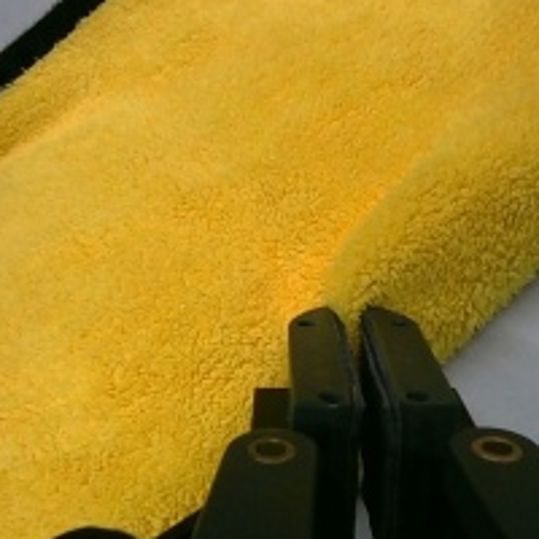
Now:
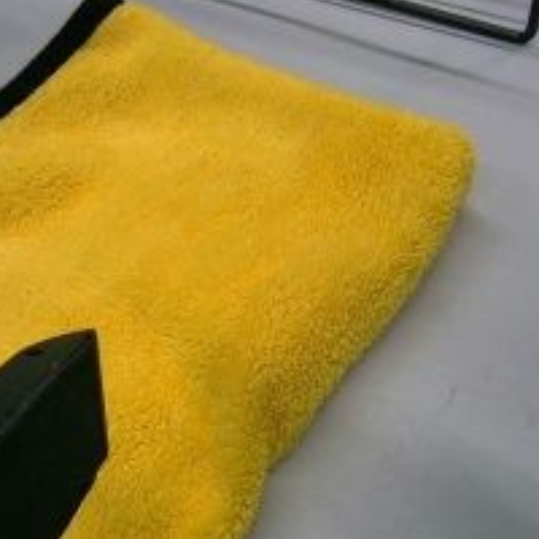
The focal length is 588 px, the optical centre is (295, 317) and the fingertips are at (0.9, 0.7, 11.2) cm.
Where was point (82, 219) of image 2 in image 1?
[214, 78]
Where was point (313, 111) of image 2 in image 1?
out of view
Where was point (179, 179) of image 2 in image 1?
[335, 35]
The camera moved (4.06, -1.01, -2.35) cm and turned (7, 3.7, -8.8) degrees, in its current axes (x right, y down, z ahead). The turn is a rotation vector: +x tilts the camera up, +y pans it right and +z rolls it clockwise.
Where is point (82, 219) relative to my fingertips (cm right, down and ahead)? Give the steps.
Match in image 1: (214, 78)
Lens distortion: small
With the camera's turn undone = (214, 78) rotated by (-7, -3.7, 8.8) degrees = (210, 144)
Parallax in x = 210 - 82 = 128 px
Pixels from centre = 210 - 295 = -85 px
Depth = (focal length * move right - pixels from centre * move ahead) / parallax = (588 * 4.06 - (-85) * (-2.35)) / 128 = (2387.28 - 199.75) / 128 = 2187.53 / 128 = 17.1 cm
Right of the camera = (x - centre x) * depth / focal length = (82 - 295) * 17.1 / 588 = -6.2 cm
Down from the camera = (y - centre y) * depth / focal length = (219 - 317) * 17.1 / 588 = -2.9 cm
From the fingertips = (right, down, depth) - fingertips = (-6.2, -2.9, 17.1) - (0.9, 0.7, 11.2) = (-7.1, -3.6, 5.9) cm
Between the fingers? no
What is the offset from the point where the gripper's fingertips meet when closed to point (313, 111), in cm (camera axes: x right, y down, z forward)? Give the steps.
Match in image 1: out of view, so can't triangulate
Depth ~ 17.8 cm
Right of the camera = (x - centre x) * depth / focal length = (313 - 295) * 17.8 / 588 = 0.5 cm
Down from the camera = (y - centre y) * depth / focal length = (111 - 317) * 17.8 / 588 = -6.2 cm
From the fingertips = (right, down, depth) - fingertips = (0.5, -6.2, 17.8) - (0.9, 0.7, 11.2) = (-0.4, -6.9, 6.6) cm
Between the fingers? no
